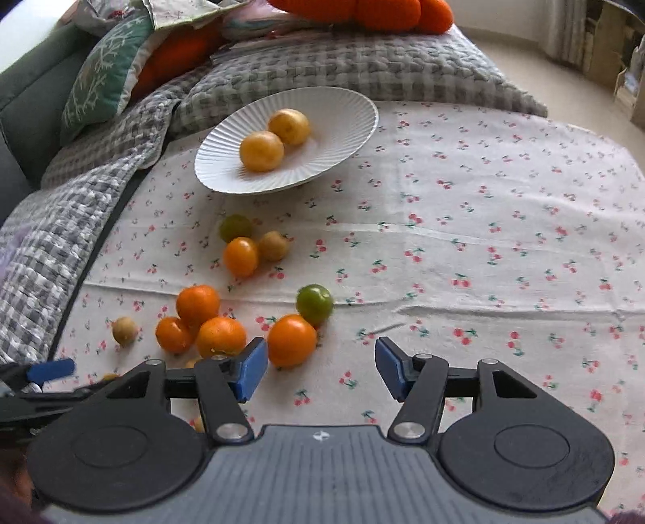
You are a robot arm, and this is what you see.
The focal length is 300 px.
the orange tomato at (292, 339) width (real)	37 millimetres
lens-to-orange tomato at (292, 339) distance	191 millimetres
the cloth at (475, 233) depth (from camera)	234 millimetres
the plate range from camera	313 millimetres
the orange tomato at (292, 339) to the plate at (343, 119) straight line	256 millimetres
